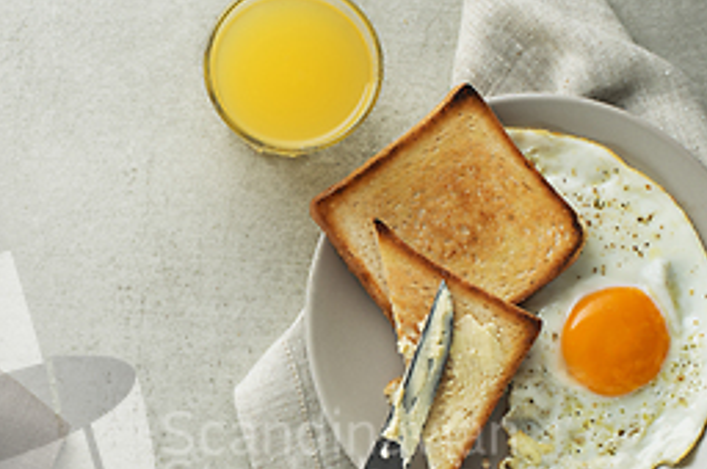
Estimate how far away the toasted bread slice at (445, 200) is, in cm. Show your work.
Opposite edges: (366, 291), (530, 164)
Real size ≈ 9.3 cm
Size in the image = sqrt((530 - 366)^2 + (291 - 164)^2) = 207 px
Focal length ≈ 2280 px
Depth = focal length * real size / size in the image = 2280 * 9.3 / 207 = 102.4 cm
